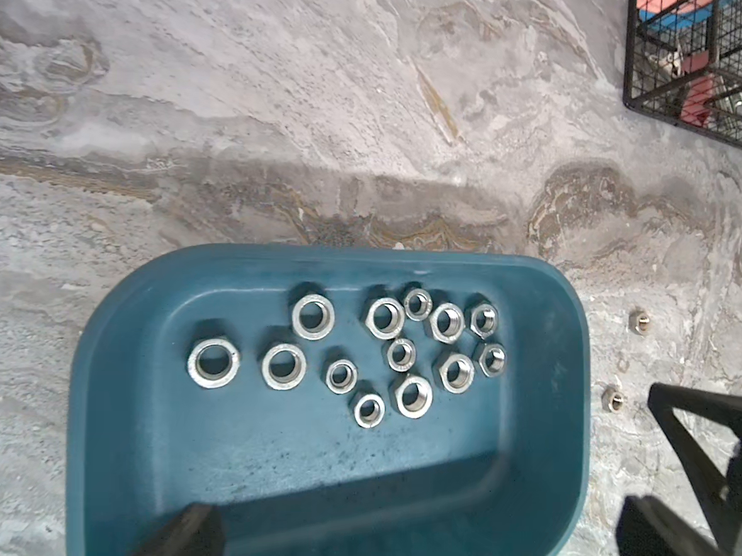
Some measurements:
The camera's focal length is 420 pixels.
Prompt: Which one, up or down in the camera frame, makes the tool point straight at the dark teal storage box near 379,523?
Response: down

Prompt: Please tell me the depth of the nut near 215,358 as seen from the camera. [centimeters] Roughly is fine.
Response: 22 centimetres

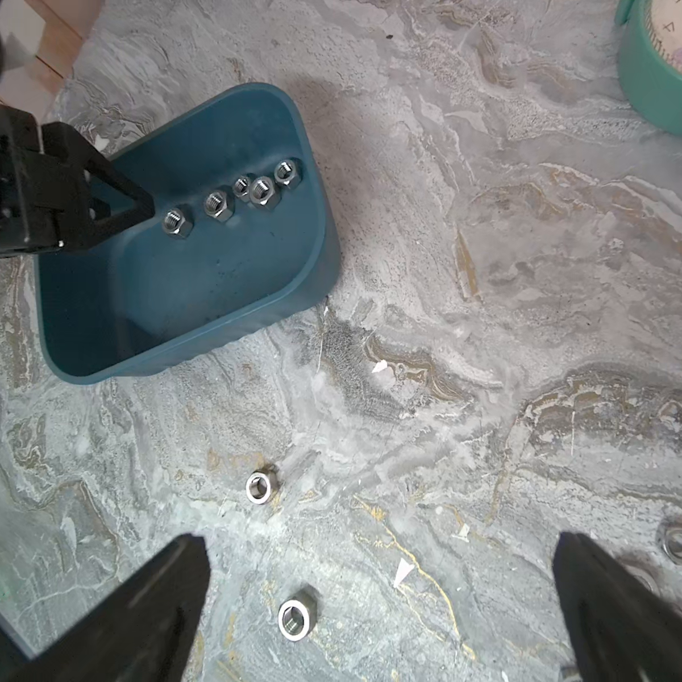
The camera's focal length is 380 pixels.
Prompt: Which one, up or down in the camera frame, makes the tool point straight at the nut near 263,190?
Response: up

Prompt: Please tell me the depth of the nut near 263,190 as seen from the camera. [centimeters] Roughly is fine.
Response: 34 centimetres

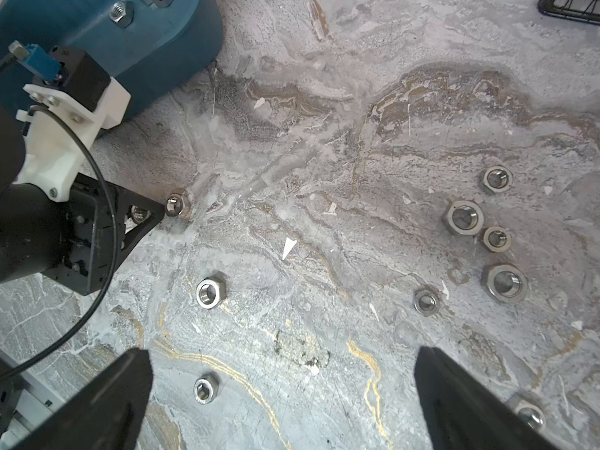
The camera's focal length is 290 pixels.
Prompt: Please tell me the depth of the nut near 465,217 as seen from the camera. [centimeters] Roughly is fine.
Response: 22 centimetres

